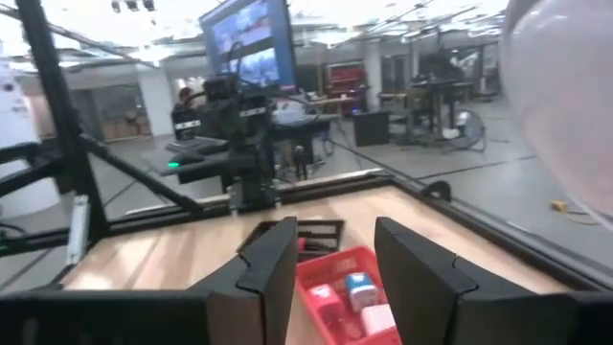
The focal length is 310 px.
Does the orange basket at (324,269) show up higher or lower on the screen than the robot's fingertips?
Lower.

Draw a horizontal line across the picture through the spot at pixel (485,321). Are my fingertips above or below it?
Above.

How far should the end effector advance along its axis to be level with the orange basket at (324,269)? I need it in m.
0.250 meters.

